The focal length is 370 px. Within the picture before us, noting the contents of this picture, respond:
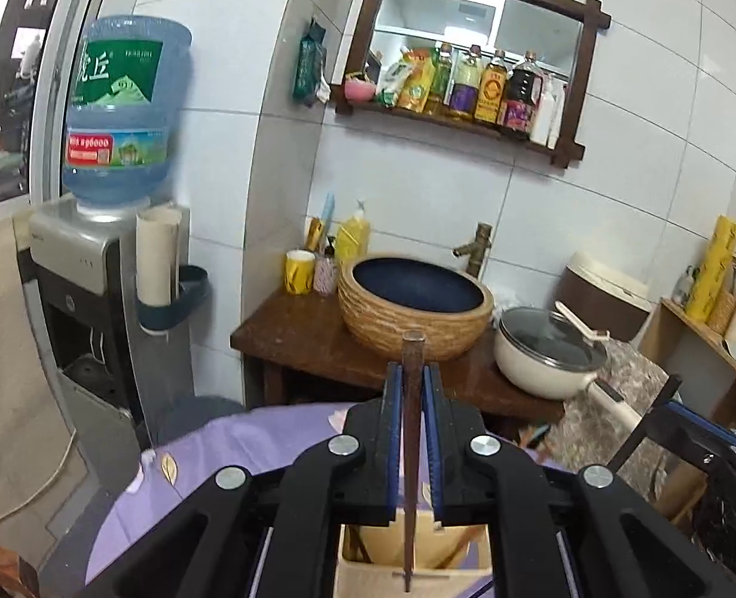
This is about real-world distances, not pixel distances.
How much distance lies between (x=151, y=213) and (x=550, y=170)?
105.2 cm

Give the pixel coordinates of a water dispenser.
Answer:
[88,275]

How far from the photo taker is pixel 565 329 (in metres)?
0.825

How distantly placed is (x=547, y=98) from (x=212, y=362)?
1173 millimetres

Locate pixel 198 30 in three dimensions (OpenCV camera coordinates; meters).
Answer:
(-0.413, -0.597, 0.607)

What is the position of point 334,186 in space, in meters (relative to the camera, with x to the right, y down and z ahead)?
(-0.109, -0.346, 1.106)

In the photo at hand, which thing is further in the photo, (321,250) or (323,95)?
(321,250)

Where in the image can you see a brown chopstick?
(409,520)

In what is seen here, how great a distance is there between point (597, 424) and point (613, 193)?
71.7cm

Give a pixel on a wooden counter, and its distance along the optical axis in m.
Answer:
(304,335), 0.868 m

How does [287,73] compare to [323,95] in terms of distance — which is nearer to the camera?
[287,73]

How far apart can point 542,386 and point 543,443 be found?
170 millimetres

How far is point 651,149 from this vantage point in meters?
0.846

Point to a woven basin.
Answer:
(417,305)

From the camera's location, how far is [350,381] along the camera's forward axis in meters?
0.784

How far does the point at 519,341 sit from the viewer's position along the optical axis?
746 mm

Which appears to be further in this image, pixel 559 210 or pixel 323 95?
pixel 559 210

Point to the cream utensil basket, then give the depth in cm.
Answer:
[387, 580], 26.8 cm

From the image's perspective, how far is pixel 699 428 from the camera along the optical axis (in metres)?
0.109

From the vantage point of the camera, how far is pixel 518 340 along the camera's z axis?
74.5 centimetres

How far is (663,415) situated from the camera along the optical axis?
12.5cm

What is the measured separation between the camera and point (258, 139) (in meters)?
0.701

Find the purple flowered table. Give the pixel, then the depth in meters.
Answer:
(201, 452), 0.485 meters
